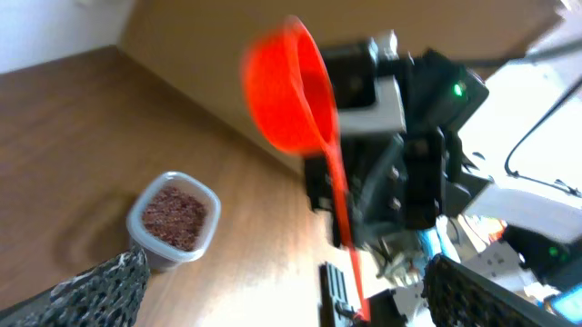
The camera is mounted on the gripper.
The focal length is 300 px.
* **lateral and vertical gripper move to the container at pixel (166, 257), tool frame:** left: 169 mm, down: 217 mm
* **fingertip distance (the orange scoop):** 75 mm
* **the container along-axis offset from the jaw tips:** 231 mm
